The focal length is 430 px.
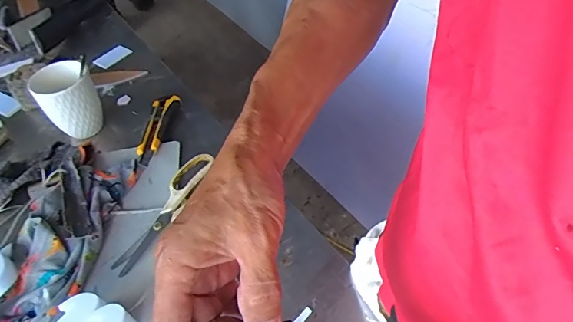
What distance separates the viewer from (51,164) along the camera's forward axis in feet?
2.012

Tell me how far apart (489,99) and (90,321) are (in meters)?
0.422

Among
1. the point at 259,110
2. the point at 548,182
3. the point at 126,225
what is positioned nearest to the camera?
the point at 548,182

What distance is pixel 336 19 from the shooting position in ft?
1.139

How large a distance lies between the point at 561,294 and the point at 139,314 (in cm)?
40.9

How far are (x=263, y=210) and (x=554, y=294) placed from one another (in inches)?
6.13

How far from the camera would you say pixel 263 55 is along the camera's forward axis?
7.196 feet

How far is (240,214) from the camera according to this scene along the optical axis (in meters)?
0.248

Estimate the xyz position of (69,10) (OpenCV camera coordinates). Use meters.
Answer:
(-0.458, -0.319, 0.909)

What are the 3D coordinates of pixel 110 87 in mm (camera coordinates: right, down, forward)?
(-317, -132, 774)

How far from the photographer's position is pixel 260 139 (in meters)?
0.277

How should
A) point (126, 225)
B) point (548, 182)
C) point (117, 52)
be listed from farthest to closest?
point (117, 52), point (126, 225), point (548, 182)

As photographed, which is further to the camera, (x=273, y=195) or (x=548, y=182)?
(x=273, y=195)

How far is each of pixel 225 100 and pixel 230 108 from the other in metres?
0.052

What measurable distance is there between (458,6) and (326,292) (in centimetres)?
34.3

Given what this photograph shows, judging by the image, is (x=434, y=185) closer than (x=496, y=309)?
No

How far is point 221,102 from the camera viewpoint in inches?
75.91

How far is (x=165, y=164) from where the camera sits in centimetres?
62.7

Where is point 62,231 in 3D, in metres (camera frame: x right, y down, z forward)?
(-0.271, 0.085, 0.520)

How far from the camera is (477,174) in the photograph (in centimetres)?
22.3

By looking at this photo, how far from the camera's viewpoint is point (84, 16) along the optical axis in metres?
0.942

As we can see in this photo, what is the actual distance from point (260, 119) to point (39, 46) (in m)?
0.757

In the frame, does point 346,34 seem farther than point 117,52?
No
